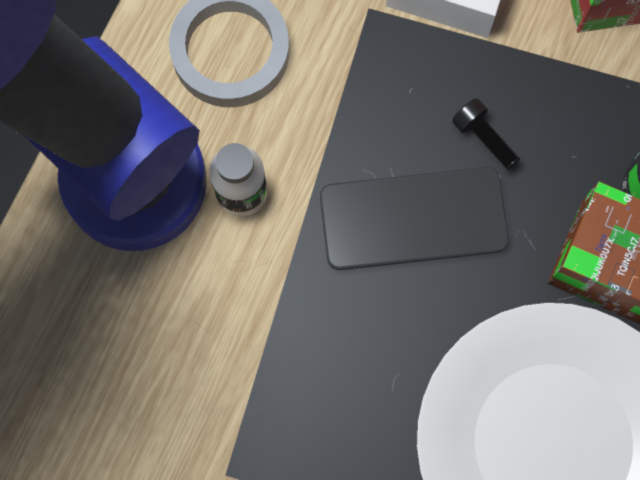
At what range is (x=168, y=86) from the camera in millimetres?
1141

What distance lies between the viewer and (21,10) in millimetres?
617

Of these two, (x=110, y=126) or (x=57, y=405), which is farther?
(x=57, y=405)

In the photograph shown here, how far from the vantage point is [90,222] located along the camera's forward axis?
107.8cm

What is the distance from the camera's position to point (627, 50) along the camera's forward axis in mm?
1148

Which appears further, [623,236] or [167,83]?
[167,83]

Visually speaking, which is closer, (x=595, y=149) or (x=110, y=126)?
(x=110, y=126)

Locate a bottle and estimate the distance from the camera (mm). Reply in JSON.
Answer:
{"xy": [238, 179], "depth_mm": 1028}

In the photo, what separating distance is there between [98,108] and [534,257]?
437 millimetres

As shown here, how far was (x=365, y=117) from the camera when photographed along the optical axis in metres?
1.134

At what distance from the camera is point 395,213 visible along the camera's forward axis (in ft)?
3.627

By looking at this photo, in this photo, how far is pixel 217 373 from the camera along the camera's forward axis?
3.557 ft

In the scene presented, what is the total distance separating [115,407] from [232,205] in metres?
0.195

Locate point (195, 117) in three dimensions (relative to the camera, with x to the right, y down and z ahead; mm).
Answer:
(-109, -107, 1135)

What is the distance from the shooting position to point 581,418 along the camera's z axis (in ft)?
3.512

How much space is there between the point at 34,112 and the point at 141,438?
15.44 inches

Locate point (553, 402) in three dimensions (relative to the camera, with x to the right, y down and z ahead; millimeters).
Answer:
(194, 135, 1074)

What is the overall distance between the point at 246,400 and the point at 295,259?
0.416ft
